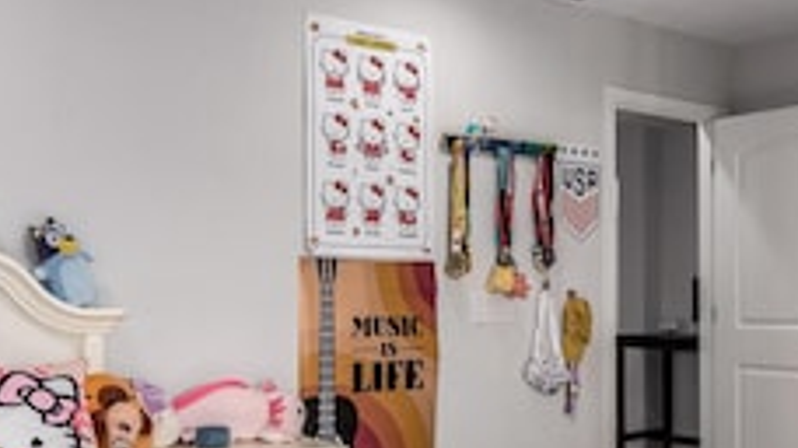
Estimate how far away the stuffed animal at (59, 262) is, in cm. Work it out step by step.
Edge pixels: (32, 226), (95, 305)
Physical size: about 30.2 cm
Apparent size = sqrt((95 - 32)^2 + (305 - 226)^2) = 101 px
Focal length: about 1100 px
Depth = focal length * physical size / apparent size = 1100 * 30.2 / 101 = 328.9 cm
